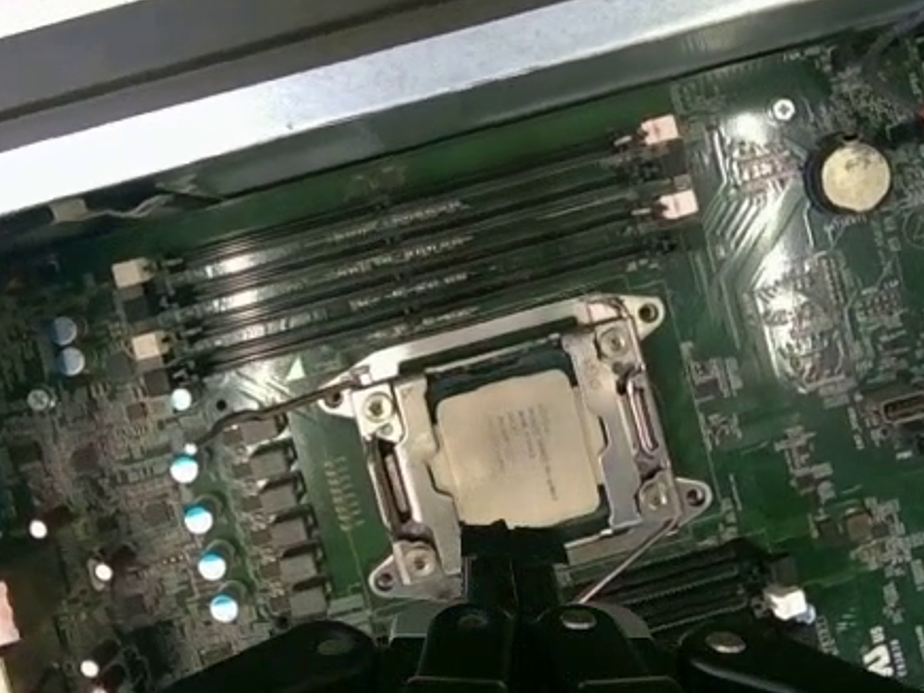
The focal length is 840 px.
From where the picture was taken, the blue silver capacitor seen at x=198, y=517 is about 0.237 meters away.
